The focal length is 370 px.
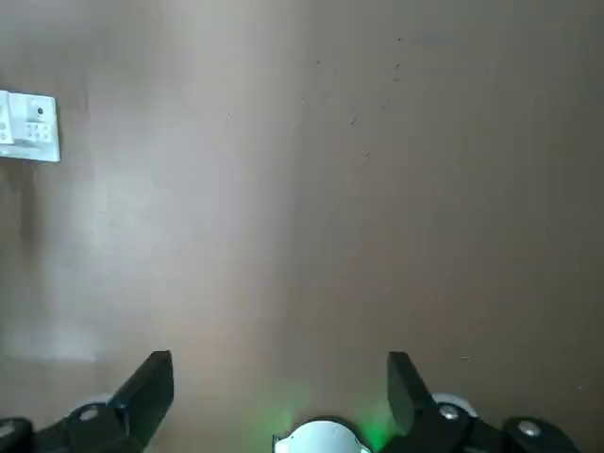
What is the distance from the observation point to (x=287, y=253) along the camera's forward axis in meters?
0.62

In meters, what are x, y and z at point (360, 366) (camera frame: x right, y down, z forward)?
(0.106, 0.254, 0.667)

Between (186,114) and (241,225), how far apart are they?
7.60 inches

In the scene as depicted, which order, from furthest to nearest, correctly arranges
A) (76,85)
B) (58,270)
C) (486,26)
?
(58,270) > (76,85) > (486,26)

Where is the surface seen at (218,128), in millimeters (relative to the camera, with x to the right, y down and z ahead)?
(-132, -155, 569)

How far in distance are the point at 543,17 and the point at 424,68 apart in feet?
0.57

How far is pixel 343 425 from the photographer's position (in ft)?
2.30

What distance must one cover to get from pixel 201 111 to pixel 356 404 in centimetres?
58.8

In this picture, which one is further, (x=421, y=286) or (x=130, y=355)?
(x=130, y=355)

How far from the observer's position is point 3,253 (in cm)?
63.3

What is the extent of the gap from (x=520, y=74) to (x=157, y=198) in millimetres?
593

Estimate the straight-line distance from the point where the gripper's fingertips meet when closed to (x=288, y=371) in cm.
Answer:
56.1

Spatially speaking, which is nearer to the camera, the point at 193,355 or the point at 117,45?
the point at 117,45

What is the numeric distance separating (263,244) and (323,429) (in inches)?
14.55

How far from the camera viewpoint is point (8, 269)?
2.103 ft

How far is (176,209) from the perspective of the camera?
604mm

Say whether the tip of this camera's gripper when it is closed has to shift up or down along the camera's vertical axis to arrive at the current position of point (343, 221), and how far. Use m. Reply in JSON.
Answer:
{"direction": "up", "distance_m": 0.066}

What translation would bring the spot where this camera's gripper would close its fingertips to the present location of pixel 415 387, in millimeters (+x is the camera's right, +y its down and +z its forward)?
(43, -6, -45)

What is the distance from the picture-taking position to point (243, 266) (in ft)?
2.05

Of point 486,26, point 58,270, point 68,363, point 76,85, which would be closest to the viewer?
point 486,26

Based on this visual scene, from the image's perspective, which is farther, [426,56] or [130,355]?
[130,355]

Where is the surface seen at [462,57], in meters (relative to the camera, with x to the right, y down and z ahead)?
(0.234, -0.251, 0.532)

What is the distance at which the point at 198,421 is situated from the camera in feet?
2.33

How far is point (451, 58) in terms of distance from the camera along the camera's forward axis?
533 mm

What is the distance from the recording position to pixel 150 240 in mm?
619

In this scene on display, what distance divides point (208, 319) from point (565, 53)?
27.67 inches

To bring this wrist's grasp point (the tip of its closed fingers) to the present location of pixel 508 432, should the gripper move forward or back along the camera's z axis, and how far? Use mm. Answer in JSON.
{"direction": "back", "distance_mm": 63}
